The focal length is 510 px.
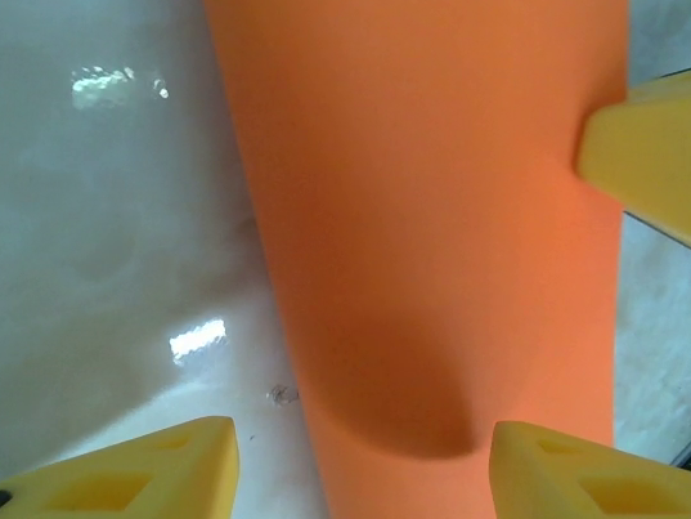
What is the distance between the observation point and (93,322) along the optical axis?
0.09 meters

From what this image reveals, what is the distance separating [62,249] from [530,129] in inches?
3.26

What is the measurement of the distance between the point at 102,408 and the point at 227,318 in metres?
0.03

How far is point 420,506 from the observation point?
0.354ft

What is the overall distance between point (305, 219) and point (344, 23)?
0.102 ft

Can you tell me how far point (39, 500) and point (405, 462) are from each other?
6.5 cm

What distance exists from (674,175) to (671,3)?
0.14 meters

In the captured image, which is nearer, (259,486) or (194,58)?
(194,58)

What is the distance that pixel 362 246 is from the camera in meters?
0.09

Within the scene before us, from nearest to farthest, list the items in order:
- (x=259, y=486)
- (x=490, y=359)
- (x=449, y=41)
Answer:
1. (x=449, y=41)
2. (x=490, y=359)
3. (x=259, y=486)

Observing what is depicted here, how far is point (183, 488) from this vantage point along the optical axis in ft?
0.22

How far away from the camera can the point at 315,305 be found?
0.306ft

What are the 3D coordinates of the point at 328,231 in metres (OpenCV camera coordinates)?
(-0.003, -0.005, 0.086)

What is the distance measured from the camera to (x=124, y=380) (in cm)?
10.0

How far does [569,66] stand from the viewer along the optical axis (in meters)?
0.08

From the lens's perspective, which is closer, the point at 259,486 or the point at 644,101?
the point at 644,101

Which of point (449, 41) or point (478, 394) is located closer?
point (449, 41)

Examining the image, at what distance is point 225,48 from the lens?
0.08 meters

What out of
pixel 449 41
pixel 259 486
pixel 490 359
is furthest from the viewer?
pixel 259 486

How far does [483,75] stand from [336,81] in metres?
0.02

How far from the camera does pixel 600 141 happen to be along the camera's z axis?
0.283 ft

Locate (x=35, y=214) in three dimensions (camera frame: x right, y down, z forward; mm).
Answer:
(-51, -7, 84)

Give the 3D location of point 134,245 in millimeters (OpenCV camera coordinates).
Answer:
(-39, -3, 94)
